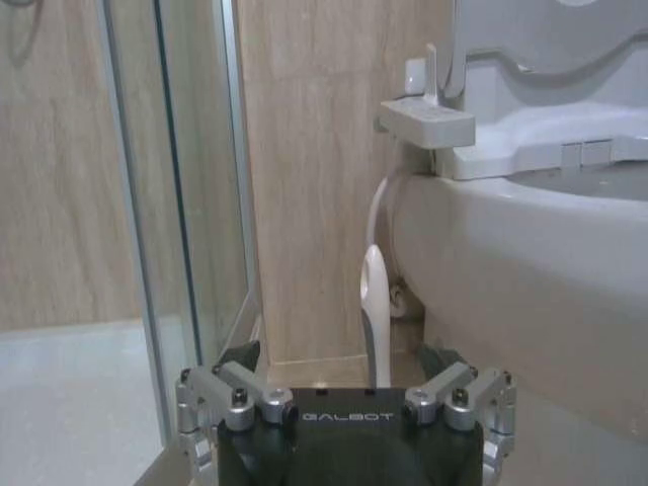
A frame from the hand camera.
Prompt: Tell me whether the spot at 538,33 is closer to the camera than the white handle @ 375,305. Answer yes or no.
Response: no

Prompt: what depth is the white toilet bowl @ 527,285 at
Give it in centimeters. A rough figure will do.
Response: ~39 cm

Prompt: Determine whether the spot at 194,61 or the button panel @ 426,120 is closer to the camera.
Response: the button panel @ 426,120

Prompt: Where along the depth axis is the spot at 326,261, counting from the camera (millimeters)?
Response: ~925 mm

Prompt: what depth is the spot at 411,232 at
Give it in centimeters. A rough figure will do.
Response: ~65 cm

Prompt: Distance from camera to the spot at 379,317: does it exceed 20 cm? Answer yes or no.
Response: yes

